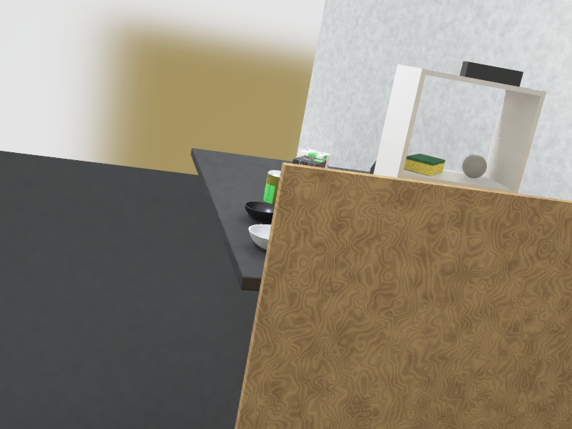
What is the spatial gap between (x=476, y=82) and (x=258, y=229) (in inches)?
23.33

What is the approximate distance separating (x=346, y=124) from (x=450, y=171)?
481.0 centimetres

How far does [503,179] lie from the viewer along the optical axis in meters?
1.451

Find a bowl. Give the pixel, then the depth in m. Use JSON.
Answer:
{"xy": [261, 207], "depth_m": 1.715}

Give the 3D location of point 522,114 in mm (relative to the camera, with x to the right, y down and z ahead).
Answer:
(537, -227, 1409)

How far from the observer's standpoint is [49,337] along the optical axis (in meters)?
2.650

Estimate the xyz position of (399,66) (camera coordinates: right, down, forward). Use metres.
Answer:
(0.260, -0.338, 1.419)

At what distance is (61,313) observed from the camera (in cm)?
287.5

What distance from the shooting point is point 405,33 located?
18.221 feet

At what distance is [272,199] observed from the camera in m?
1.742

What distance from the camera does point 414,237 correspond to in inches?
42.07

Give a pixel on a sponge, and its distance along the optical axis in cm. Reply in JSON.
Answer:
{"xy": [424, 164], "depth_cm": 138.5}

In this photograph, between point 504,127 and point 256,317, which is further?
point 504,127

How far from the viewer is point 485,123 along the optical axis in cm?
482.3

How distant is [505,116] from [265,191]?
665mm

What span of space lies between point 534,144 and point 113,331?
322.9cm

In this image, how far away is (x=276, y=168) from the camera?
238.5 cm

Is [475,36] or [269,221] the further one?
[475,36]

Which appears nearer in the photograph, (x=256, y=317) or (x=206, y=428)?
(x=256, y=317)
